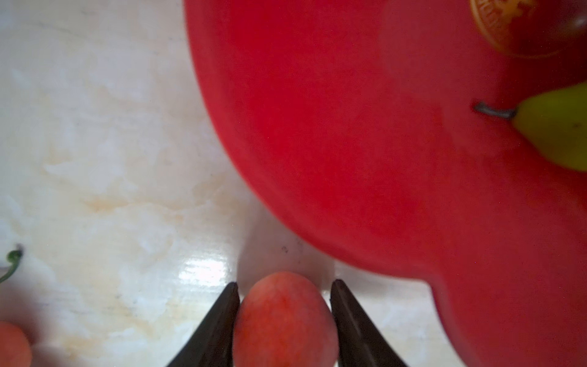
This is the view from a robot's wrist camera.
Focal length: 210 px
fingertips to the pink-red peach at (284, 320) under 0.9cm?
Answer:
no
